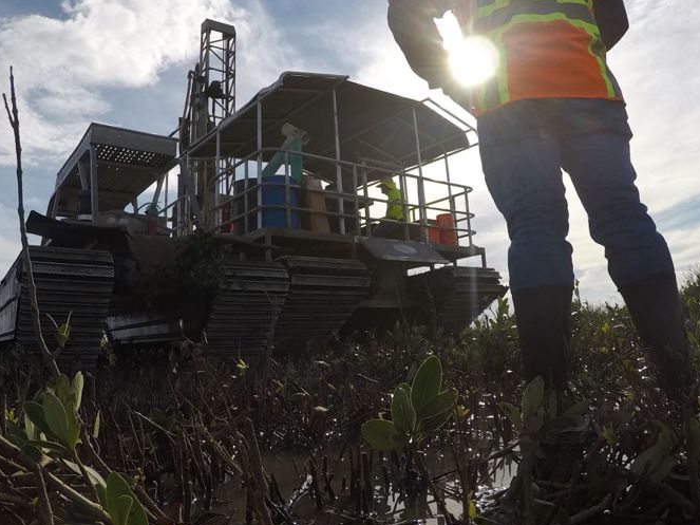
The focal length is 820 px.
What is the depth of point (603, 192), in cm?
233.6
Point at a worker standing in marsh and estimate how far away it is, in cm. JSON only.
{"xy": [541, 109], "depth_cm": 239.3}
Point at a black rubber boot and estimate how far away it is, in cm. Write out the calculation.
Position in the image: (662, 329)
Edges: (645, 277), (682, 395)
Size in the image = √((682 − 645)² + (395 − 277)²) = 124 px
Physical size ≈ 33.2 cm
Depth = focal length × physical size / size in the image = 820 × 33.2 / 124 = 219.5 cm
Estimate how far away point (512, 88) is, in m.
2.409
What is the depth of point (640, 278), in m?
2.239
